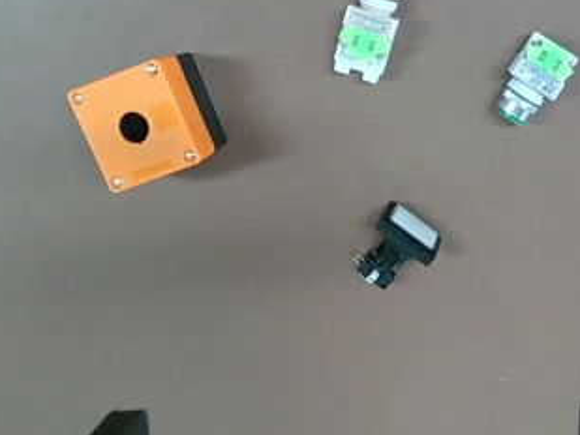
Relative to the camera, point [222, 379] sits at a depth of 642 millimetres.
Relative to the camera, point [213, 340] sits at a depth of 632 millimetres.
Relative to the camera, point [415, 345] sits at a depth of 596 millimetres.
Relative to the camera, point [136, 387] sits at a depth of 661 millimetres.
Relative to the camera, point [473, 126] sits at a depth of 531 millimetres.
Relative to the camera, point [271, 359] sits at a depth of 626 millimetres.
